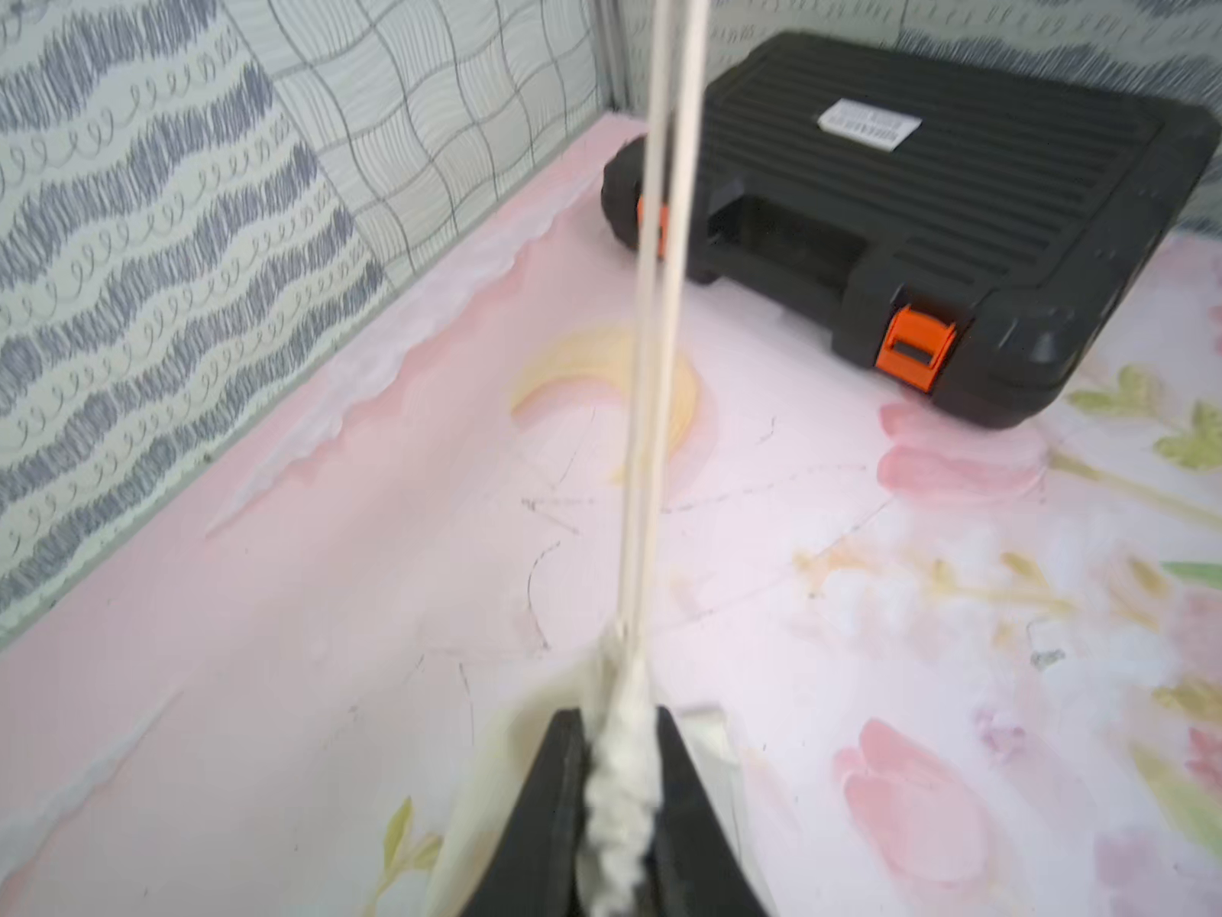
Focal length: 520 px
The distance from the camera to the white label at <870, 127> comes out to 40.9 centimeters.
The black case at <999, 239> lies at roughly 32.1 centimeters from the camera.
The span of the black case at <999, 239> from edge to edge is 36.3 centimeters.
